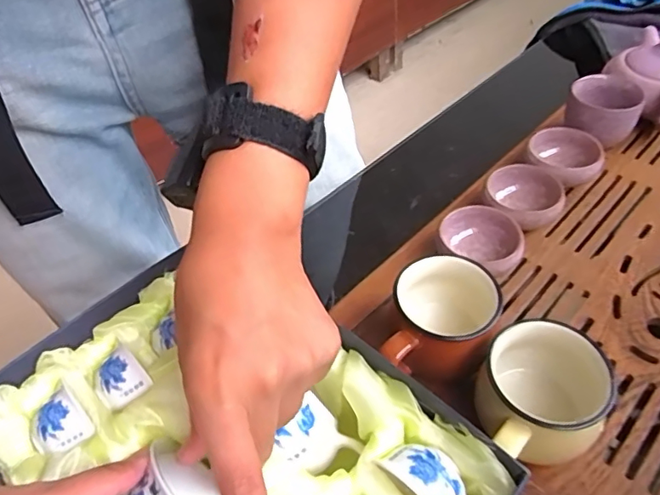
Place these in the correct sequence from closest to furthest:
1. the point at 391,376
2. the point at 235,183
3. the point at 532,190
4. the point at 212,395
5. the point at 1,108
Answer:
the point at 212,395 < the point at 235,183 < the point at 391,376 < the point at 1,108 < the point at 532,190

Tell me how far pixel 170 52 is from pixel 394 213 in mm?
237

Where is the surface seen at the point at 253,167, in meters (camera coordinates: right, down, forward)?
(-0.037, -0.039, 0.253)

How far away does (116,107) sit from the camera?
0.41m

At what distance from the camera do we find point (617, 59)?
546 millimetres

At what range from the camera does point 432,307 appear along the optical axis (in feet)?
1.27

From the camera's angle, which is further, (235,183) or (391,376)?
(391,376)

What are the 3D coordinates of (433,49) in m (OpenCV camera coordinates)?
(0.385, -0.735, 1.927)

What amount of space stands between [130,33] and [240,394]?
0.28 m

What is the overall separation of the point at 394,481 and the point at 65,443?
178 millimetres

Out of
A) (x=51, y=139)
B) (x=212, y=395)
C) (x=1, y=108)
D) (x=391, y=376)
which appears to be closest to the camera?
(x=212, y=395)

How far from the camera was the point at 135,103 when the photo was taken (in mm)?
417

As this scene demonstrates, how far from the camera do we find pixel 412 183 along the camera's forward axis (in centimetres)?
52.6

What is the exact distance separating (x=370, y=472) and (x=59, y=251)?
0.31 metres

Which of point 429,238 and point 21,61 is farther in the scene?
point 429,238

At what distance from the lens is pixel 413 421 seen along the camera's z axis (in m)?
0.27

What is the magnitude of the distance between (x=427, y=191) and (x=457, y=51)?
1.58 meters

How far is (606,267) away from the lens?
41.9 cm

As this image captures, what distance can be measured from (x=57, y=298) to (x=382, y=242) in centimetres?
29.1

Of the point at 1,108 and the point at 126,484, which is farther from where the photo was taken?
the point at 1,108

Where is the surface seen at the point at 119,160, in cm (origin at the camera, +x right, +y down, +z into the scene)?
(-18.1, -7.5, 44.8)

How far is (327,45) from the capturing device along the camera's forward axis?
27.1 cm

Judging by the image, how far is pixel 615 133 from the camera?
48.9 cm
